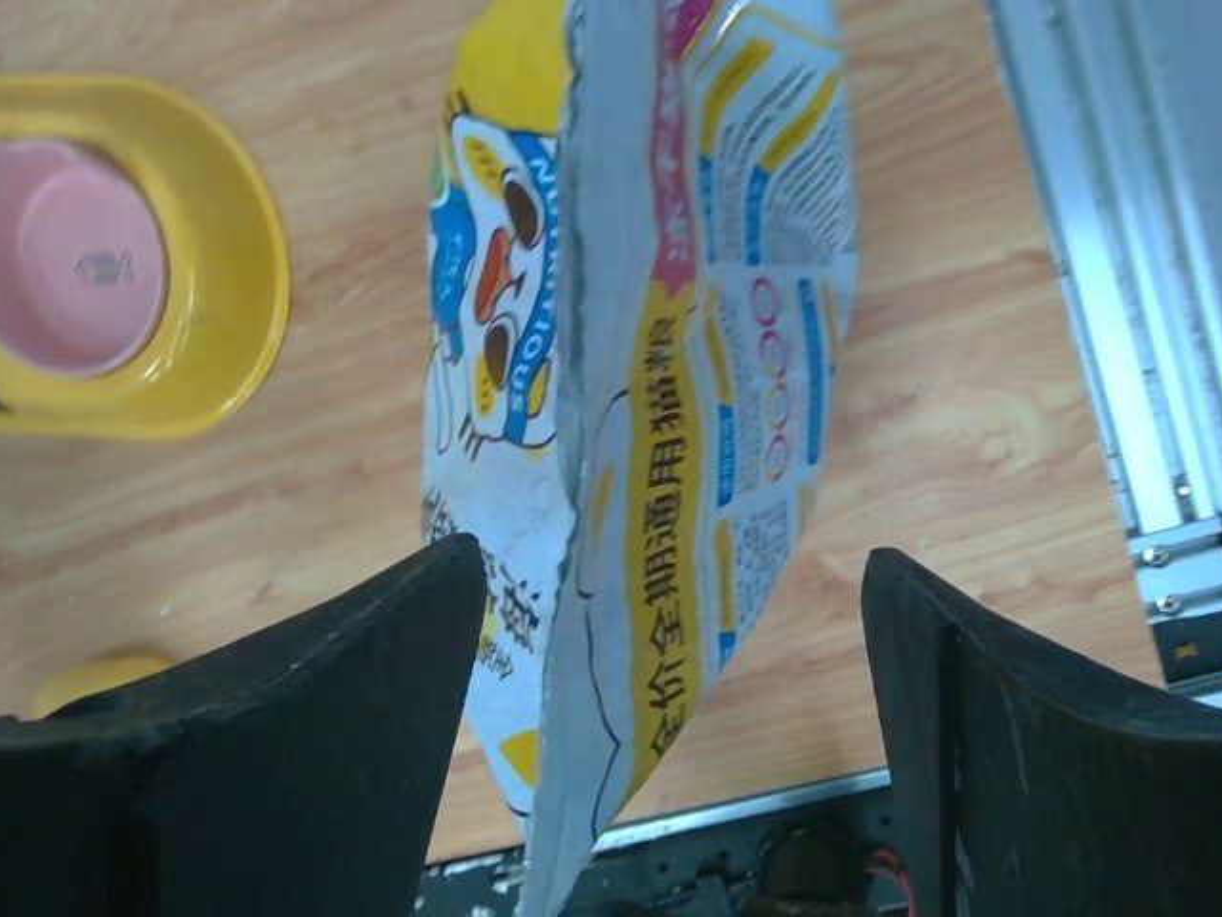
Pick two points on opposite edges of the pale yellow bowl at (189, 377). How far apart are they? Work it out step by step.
True size ≈ 21.1 cm
Opposite edges: (95, 75), (95, 434)
Size in the image = 434 - 75 = 359 px
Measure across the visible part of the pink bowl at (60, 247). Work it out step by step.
True size ≈ 12.7 cm
Opposite edges: (46, 140), (75, 375)
Size in the image = sqrt((75 - 46)^2 + (375 - 140)^2) = 237 px
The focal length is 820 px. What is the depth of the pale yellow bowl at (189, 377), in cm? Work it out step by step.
Distance = focal length * true size / size in the image = 820 * 21.1 / 359 = 48.2 cm
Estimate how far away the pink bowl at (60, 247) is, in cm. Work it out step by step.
Distance = focal length * true size / size in the image = 820 * 12.7 / 237 = 43.9 cm
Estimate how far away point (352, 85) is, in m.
0.45
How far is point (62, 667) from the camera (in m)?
0.55
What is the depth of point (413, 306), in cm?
47.2
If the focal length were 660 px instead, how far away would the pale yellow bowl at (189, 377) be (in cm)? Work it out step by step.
Distance = focal length * true size / size in the image = 660 * 21.1 / 359 = 38.8 cm
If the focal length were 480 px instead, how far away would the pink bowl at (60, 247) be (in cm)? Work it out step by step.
Distance = focal length * true size / size in the image = 480 * 12.7 / 237 = 25.7 cm
